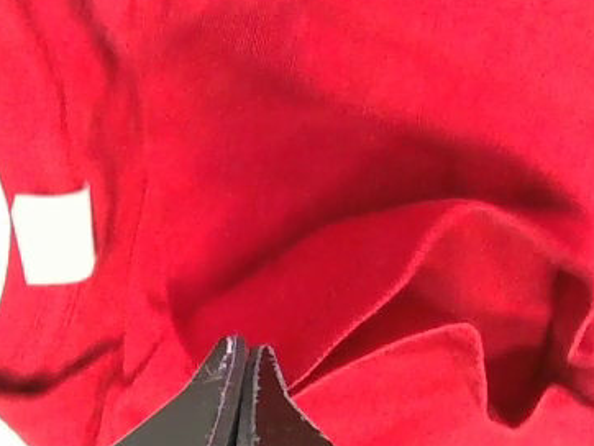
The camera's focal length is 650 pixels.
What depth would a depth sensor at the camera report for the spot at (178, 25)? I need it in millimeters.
~158mm

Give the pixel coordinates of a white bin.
no white bin visible

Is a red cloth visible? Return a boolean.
true

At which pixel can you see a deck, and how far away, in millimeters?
no deck in view

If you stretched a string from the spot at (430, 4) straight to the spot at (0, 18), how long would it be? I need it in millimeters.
~103mm

